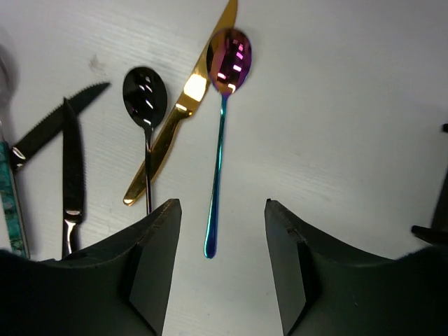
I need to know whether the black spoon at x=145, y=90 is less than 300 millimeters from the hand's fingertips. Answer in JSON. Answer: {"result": true}
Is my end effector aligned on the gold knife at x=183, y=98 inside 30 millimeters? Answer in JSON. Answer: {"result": false}
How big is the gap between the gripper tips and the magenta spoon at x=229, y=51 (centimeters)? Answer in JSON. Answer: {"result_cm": 13.8}
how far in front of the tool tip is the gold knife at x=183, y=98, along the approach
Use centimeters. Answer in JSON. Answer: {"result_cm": 12.9}
